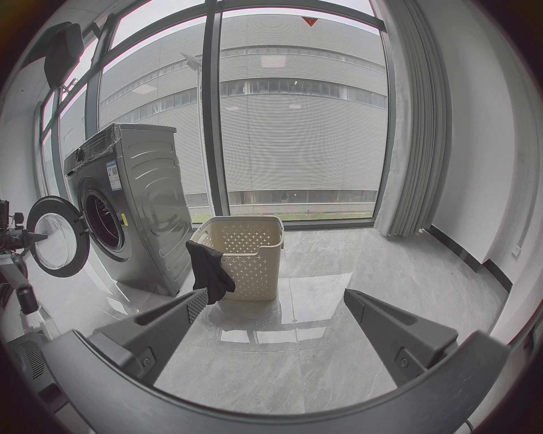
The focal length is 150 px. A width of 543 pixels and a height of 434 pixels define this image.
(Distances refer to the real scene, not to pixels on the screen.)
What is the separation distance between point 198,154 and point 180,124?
0.964ft

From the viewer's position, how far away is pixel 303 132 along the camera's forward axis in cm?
103.1

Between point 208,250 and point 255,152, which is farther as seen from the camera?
point 255,152

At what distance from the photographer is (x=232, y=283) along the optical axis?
0.58 m

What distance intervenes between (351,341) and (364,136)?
1410 millimetres

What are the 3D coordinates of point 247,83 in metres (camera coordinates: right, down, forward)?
(-0.182, -0.997, 0.855)

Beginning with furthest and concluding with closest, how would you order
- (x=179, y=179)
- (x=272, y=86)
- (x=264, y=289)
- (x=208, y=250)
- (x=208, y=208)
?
(x=208, y=208) > (x=272, y=86) > (x=179, y=179) > (x=264, y=289) > (x=208, y=250)

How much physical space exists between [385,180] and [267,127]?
114.9cm

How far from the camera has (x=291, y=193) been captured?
1.24 m

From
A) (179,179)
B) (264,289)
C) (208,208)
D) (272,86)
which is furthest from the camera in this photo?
(208,208)

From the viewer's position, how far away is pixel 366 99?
0.88m

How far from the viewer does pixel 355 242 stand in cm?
107.6

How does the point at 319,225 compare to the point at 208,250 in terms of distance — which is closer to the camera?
the point at 208,250

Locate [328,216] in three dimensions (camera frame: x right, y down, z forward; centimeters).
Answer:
(53.7, 0.3, 134.1)

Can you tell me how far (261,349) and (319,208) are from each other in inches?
45.01

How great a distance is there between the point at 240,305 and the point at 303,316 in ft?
1.01

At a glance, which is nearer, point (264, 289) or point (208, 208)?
point (264, 289)

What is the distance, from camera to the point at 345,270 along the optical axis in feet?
2.71

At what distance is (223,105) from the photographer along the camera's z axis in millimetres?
922

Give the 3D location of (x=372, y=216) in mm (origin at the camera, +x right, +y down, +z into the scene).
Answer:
(1047, -3, 1350)

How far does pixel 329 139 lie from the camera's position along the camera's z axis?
1052 millimetres

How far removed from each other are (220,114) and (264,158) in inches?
19.40

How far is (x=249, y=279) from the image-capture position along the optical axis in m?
0.59
